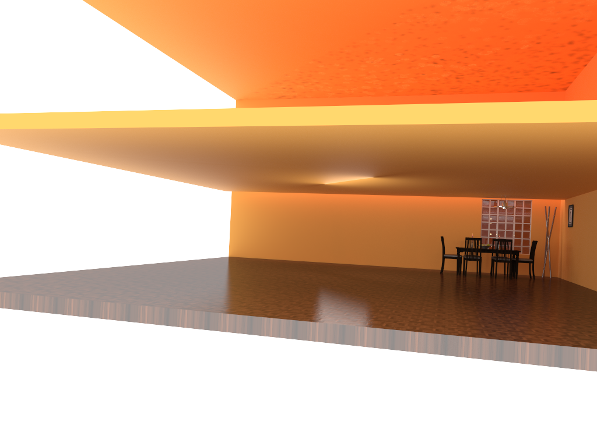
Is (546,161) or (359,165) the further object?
(359,165)

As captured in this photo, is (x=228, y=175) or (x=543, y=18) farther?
(x=228, y=175)

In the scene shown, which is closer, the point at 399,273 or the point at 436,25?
the point at 436,25

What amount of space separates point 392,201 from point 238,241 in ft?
13.7

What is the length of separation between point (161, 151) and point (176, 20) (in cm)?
322

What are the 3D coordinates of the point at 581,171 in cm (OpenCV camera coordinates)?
(367, -67, 670)

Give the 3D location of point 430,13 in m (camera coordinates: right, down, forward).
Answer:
(2.01, -3.21, 7.88)

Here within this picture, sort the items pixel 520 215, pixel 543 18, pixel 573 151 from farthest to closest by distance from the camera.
1. pixel 520 215
2. pixel 543 18
3. pixel 573 151

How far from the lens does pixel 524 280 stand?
10.3 m

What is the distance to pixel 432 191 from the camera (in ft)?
34.7

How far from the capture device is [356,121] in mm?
4422

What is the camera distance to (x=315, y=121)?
452 centimetres

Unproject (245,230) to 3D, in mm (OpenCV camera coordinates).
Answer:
(-1395, 193, 13670)

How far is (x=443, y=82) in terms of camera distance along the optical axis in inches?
450

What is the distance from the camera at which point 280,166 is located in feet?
25.0

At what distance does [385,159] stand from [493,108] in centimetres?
230

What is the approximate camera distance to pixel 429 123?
426 cm

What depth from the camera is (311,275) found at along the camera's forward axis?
30.3 ft

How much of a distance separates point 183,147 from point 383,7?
3872mm

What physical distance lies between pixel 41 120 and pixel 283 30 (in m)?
4.81

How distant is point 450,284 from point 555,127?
4856 mm

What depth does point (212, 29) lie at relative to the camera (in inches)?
352

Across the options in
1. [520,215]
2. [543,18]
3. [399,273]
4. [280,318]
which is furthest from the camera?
[520,215]
